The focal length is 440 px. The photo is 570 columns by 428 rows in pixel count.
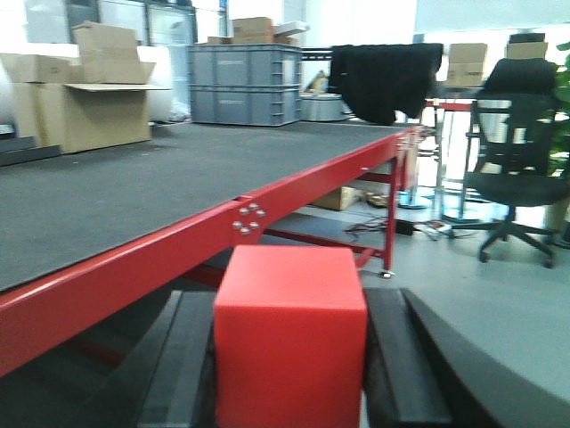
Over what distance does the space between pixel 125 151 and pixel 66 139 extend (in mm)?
210

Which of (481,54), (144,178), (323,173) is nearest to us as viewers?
(144,178)

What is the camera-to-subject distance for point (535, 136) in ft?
9.626

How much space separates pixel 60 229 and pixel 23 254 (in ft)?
0.406

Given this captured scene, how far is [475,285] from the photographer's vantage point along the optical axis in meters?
2.376

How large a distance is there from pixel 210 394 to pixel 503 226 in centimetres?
306.6

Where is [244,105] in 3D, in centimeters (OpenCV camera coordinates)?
(-24.2, -56.0, 263.5)

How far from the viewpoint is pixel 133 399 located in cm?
7.6

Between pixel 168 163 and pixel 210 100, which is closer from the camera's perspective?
pixel 168 163

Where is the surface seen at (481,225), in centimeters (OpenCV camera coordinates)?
(131.1, 17.5, 294.9)

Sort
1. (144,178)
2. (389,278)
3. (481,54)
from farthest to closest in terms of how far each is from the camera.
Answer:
(481,54), (389,278), (144,178)

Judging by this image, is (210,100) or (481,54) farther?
(481,54)

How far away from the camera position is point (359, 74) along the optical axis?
2.618 meters

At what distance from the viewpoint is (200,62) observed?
2669mm

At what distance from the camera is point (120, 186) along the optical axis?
1.197 metres

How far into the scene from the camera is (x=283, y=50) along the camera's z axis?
2.542 m

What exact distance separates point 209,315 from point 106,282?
28.87 inches

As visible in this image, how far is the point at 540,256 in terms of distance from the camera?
9.005 feet

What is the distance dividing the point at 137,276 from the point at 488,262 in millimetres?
2387

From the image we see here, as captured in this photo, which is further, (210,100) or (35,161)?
(210,100)

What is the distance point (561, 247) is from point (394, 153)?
4.991 ft

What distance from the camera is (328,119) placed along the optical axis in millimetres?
2869

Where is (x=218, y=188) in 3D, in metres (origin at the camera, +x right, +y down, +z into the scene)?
(-0.179, -0.028, 1.189)
